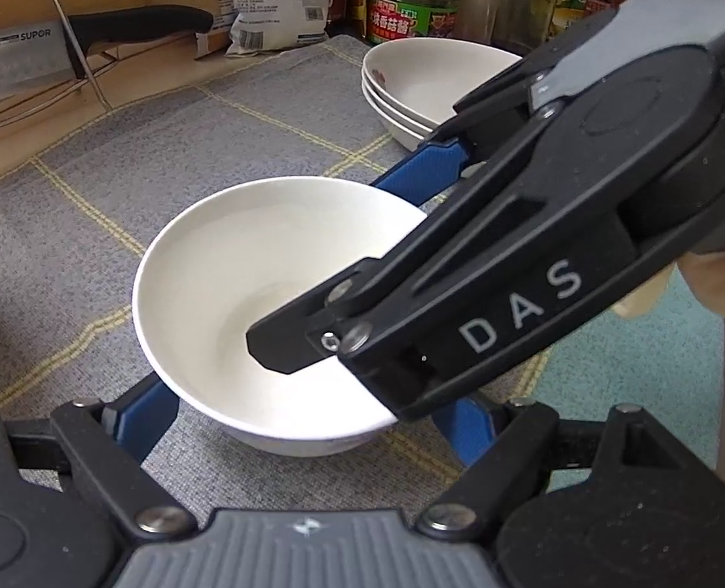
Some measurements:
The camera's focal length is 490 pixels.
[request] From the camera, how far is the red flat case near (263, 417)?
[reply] No red flat case visible
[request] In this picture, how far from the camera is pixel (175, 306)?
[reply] Approximately 6.1 inches
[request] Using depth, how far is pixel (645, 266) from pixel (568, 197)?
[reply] Approximately 0.7 inches
